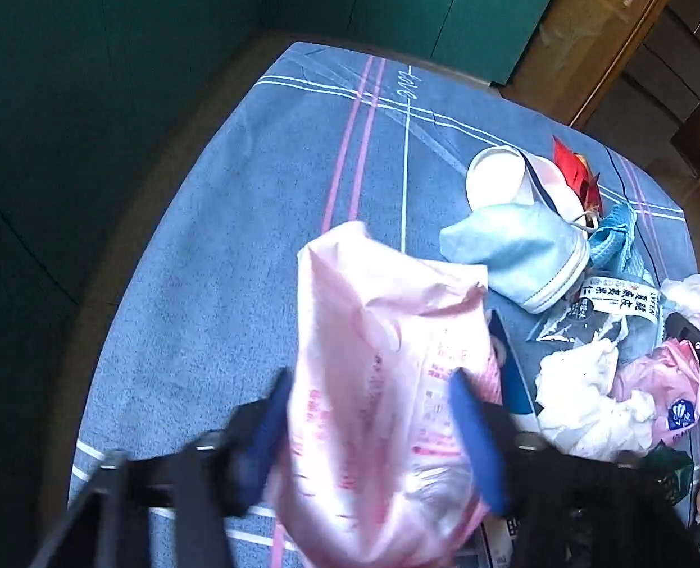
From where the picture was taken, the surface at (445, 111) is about 294 millimeters away.
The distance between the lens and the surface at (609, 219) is 214 millimeters.
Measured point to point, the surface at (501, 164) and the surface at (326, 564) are 228 millimeters apart.
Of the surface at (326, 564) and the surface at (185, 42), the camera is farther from the surface at (185, 42).
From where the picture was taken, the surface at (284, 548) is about 110 millimeters away.
